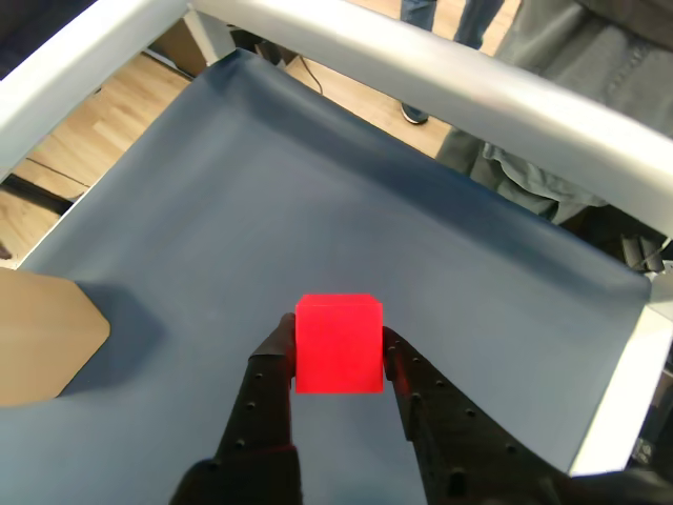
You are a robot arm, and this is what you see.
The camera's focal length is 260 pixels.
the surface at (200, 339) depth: 20 centimeters
